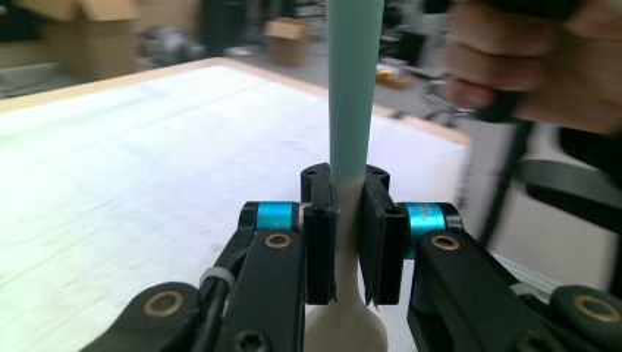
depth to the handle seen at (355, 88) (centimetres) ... 6.5
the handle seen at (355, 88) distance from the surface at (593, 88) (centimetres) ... 17.5
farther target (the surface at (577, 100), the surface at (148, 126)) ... surface at (148, 126)
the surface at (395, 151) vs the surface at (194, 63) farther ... surface at (194, 63)
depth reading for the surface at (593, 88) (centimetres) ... 16.6
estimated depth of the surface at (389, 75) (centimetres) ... 267.7
